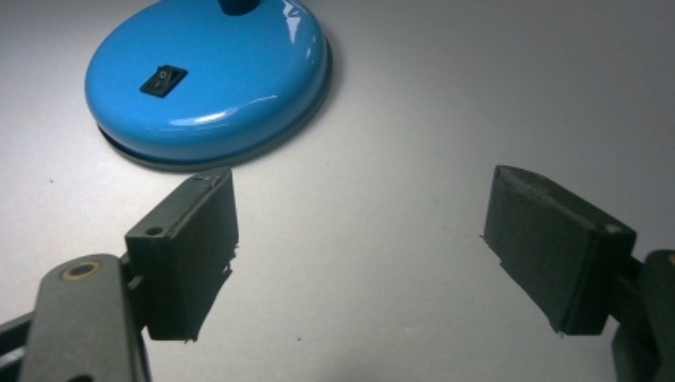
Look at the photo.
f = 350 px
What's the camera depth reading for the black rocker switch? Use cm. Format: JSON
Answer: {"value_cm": 17.9}
